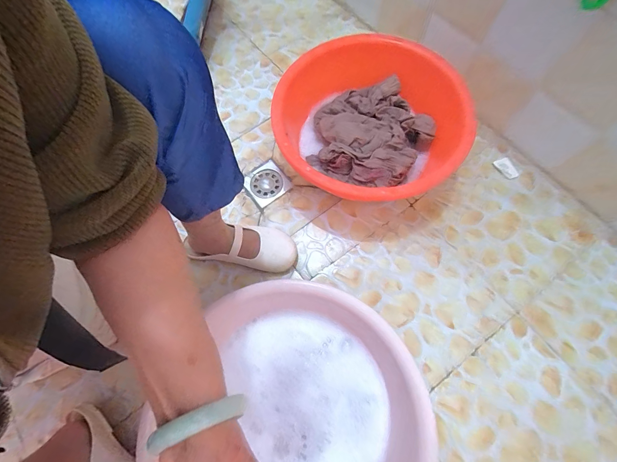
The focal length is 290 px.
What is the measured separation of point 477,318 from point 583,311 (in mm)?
206

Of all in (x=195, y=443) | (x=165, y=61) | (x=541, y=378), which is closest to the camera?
(x=195, y=443)

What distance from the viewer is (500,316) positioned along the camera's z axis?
0.579 meters

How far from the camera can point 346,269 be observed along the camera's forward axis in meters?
0.626

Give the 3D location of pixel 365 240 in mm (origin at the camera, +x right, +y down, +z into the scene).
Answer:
(126, 20, 645)

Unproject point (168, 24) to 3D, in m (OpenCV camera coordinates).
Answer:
(-0.119, -0.176, 0.247)

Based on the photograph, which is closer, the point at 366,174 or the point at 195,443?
the point at 195,443

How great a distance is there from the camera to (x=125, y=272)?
9.19 inches

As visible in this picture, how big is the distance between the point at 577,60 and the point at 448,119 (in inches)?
8.68

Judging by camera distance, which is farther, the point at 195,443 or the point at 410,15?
the point at 410,15

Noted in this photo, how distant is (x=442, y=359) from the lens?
1.822 ft

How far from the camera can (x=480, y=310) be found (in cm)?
58.4

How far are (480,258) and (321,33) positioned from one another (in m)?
0.752

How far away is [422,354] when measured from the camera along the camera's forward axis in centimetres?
56.0

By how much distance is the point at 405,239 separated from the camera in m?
0.643

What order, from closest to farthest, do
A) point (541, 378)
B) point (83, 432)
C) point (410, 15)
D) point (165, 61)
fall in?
1. point (165, 61)
2. point (83, 432)
3. point (541, 378)
4. point (410, 15)

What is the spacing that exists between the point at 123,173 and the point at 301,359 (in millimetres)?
427

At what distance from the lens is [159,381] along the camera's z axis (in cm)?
22.3

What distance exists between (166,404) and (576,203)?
32.40 inches

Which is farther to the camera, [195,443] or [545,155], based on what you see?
[545,155]

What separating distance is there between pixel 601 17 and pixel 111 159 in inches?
27.59

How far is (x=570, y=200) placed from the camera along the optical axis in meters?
0.635

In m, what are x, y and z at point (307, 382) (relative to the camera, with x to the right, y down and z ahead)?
(-0.002, 0.267, 0.510)
